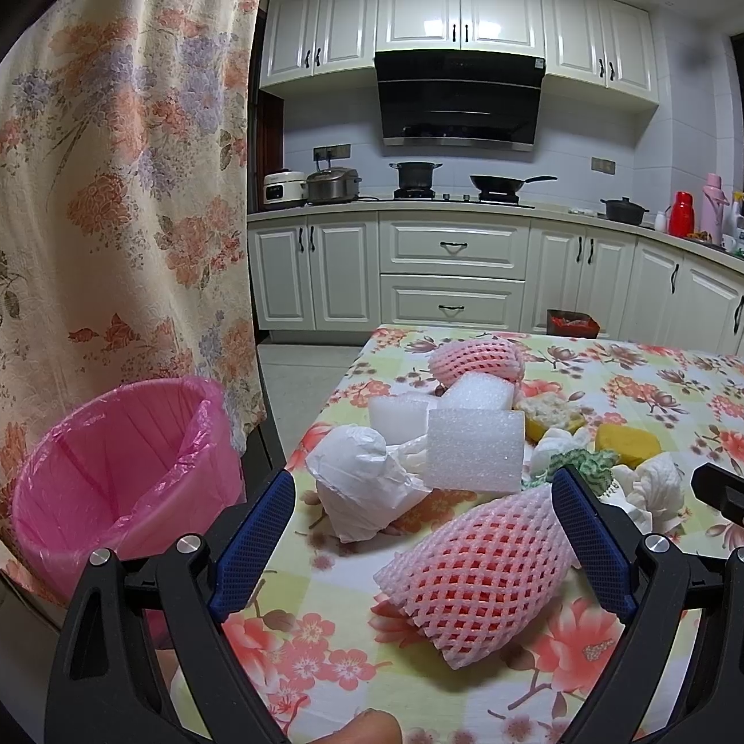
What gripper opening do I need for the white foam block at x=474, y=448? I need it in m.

roughly 0.061 metres

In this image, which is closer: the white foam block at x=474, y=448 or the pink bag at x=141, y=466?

I'd say the white foam block.

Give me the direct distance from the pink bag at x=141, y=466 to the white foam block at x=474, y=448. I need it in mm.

Roughly 378 millimetres.

